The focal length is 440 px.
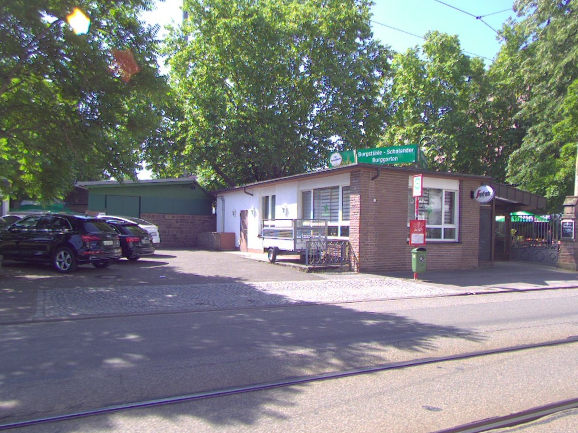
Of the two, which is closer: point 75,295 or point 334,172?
point 75,295

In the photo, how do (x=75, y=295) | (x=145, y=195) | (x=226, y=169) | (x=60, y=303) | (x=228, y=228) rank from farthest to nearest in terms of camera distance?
1. (x=226, y=169)
2. (x=145, y=195)
3. (x=228, y=228)
4. (x=75, y=295)
5. (x=60, y=303)

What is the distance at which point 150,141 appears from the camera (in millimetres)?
28010

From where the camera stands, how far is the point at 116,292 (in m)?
8.89

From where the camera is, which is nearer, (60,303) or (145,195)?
(60,303)

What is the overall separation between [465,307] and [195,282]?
19.3ft

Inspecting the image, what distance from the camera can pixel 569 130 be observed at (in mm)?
24458

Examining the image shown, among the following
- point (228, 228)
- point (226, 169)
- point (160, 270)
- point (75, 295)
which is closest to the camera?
point (75, 295)

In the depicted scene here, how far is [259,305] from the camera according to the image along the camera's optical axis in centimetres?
828

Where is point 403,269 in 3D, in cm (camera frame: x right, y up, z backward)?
(376, -170, -1501)

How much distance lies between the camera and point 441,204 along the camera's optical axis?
56.5ft

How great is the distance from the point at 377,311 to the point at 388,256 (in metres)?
7.58

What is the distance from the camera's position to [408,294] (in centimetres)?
1056

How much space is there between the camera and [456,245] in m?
17.1

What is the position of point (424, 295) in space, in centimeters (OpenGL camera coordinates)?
(306, -175, -1037)

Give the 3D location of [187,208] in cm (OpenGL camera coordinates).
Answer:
(-614, 46, -2601)

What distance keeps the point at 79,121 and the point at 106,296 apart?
17.7 feet

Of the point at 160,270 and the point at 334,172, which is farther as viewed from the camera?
the point at 334,172

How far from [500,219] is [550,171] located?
599 centimetres

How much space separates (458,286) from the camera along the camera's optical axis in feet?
38.6

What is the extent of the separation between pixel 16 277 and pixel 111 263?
3.66 m

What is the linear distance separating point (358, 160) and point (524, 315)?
7235mm

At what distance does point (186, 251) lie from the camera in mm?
18781
